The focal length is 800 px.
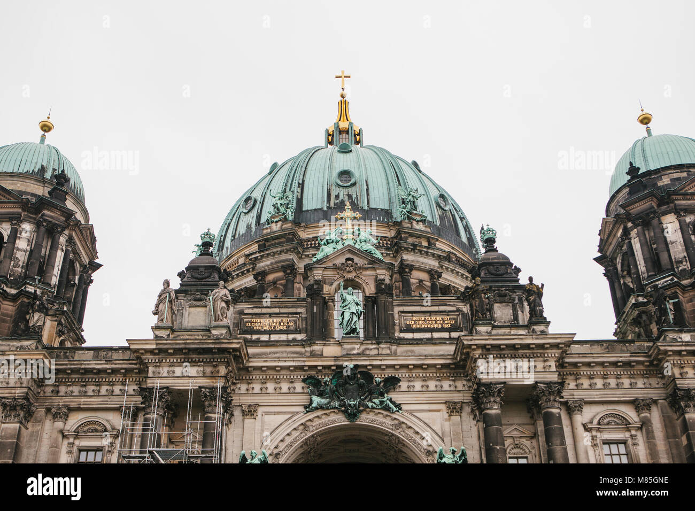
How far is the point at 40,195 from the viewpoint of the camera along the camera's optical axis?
3981 cm

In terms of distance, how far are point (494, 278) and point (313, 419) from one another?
10.6 m

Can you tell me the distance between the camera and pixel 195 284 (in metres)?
36.4

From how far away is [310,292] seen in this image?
1423 inches

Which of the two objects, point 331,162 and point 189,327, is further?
point 331,162

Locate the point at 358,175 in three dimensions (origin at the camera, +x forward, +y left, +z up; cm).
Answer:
(5234, -72, 529)

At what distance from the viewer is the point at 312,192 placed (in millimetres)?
51500

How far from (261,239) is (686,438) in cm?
2621

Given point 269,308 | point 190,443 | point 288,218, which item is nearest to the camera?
point 190,443

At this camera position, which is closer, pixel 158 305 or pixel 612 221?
pixel 158 305

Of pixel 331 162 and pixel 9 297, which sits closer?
pixel 9 297

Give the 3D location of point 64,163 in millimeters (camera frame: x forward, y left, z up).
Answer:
(42719, 15179, 4945)

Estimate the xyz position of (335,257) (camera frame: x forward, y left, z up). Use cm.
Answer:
(3766, 57, -9)

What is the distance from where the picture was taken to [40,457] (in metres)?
32.5

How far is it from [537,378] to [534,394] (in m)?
0.69

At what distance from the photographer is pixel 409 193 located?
1983 inches

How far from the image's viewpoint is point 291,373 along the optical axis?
3350 cm

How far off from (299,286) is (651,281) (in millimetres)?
18701

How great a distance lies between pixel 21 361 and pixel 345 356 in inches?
531

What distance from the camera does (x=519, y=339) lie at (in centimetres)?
3219

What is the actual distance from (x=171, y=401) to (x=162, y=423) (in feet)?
3.87

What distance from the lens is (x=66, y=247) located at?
129ft

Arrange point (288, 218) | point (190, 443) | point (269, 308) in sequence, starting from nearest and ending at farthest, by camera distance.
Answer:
point (190, 443) < point (269, 308) < point (288, 218)
